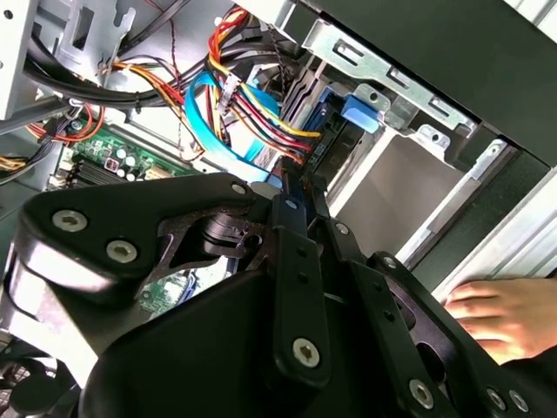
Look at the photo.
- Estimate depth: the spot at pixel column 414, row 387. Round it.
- approximately 7 cm
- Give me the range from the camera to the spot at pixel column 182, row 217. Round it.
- approximately 9 cm
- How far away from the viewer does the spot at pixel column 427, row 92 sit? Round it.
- approximately 14 cm
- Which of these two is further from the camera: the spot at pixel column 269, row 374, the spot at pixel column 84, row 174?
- the spot at pixel column 84, row 174
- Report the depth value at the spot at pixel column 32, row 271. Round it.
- approximately 7 cm
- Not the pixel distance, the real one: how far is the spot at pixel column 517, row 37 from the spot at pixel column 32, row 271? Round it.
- approximately 17 cm
